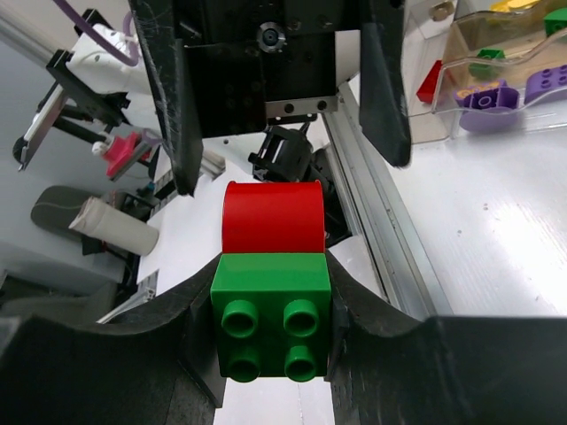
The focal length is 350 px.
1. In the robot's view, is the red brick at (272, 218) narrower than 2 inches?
Yes.
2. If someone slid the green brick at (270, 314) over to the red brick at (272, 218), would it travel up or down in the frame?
Up.
